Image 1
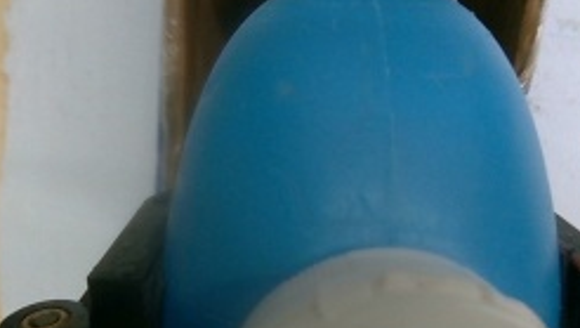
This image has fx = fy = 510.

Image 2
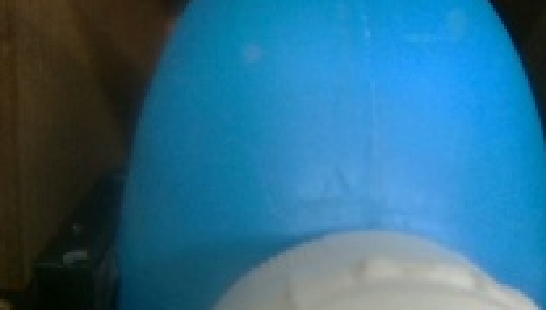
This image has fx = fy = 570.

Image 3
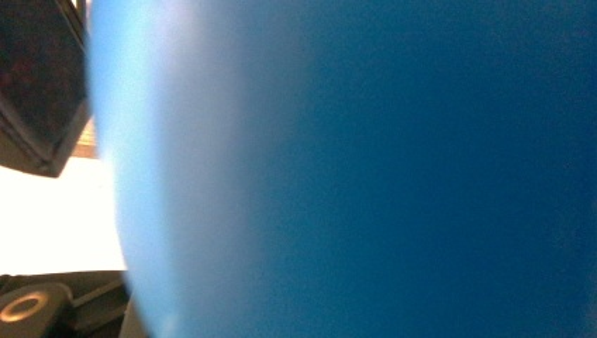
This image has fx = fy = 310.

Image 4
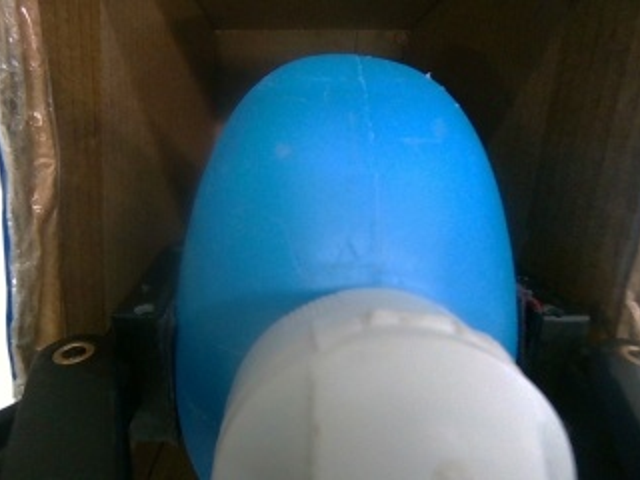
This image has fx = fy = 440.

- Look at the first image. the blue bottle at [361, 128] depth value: 7.1 cm
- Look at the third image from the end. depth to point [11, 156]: 7.7 cm
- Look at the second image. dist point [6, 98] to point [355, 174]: 5.5 cm
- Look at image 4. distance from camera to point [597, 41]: 8.0 cm
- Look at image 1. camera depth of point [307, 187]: 6.8 cm
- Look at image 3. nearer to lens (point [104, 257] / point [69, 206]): point [104, 257]
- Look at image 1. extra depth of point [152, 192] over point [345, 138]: 24.3 cm
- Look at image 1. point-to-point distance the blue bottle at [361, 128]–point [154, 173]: 25.9 cm
